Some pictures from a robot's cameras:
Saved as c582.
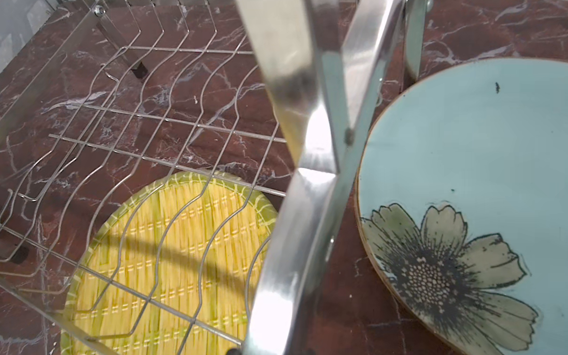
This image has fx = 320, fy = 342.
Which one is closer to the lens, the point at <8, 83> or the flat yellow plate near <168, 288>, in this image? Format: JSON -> {"result": "flat yellow plate near <168, 288>"}
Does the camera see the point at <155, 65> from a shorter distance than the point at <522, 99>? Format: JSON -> {"result": false}
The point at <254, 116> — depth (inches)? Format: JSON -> {"result_in": 12.1}
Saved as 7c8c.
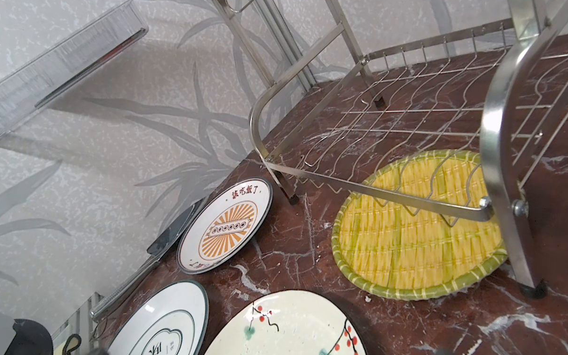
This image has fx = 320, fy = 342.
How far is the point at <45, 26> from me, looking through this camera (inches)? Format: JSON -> {"result_in": 23.3}
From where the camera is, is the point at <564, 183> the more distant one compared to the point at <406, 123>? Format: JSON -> {"result": false}
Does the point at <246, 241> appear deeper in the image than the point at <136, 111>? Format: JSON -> {"result": false}
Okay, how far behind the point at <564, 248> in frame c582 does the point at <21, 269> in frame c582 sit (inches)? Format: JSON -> {"result_in": 3.8}
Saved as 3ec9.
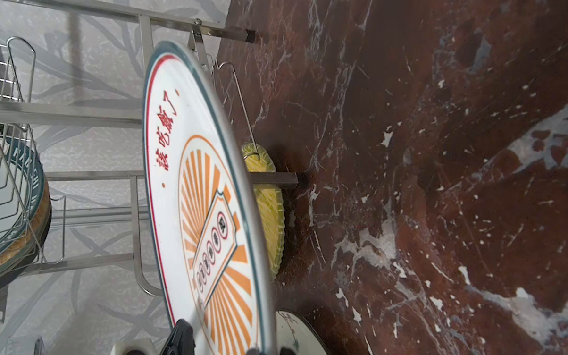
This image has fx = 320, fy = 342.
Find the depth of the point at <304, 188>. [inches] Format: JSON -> {"result_in": 13.6}
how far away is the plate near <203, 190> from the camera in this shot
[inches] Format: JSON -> {"result_in": 5.8}
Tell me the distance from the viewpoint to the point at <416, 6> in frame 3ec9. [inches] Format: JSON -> {"result_in": 8.8}
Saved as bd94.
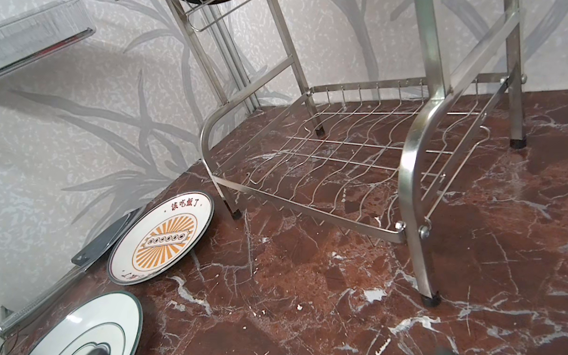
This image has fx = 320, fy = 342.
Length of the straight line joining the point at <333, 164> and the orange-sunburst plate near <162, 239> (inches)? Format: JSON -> {"result_in": 12.4}
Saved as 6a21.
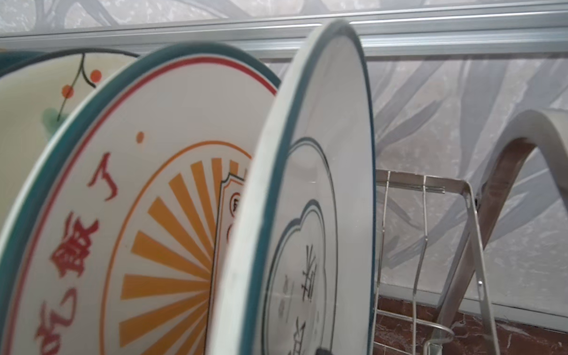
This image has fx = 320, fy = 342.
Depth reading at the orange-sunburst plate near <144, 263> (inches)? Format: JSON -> {"result_in": 4.2}
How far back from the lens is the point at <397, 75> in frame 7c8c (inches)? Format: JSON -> {"result_in": 24.2}
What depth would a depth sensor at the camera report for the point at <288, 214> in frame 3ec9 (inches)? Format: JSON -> {"result_in": 14.7}
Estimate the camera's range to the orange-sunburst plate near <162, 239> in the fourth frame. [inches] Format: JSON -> {"result_in": 21.3}
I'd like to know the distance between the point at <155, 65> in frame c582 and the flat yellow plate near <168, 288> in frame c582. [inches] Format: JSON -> {"result_in": 10.5}
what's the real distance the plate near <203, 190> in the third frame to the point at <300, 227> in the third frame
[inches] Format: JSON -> {"result_in": 8.6}
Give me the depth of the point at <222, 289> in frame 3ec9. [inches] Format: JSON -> {"result_in": 5.6}
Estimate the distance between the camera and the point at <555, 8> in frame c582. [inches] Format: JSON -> {"result_in": 11.2}
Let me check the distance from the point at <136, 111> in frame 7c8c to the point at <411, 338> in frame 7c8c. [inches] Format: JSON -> {"result_in": 26.1}
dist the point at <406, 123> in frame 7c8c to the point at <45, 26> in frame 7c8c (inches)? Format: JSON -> {"result_in": 26.7}
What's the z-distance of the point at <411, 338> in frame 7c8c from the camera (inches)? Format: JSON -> {"result_in": 10.4}
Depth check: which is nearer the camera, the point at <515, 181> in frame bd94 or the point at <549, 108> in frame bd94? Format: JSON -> {"result": "point at <515, 181> in frame bd94"}
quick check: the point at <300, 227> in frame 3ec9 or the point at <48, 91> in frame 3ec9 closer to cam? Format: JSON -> {"result": "point at <300, 227> in frame 3ec9"}
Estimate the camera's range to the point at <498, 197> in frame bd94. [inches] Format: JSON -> {"result_in": 14.0}
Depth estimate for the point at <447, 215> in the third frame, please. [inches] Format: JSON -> {"result_in": 8.1}
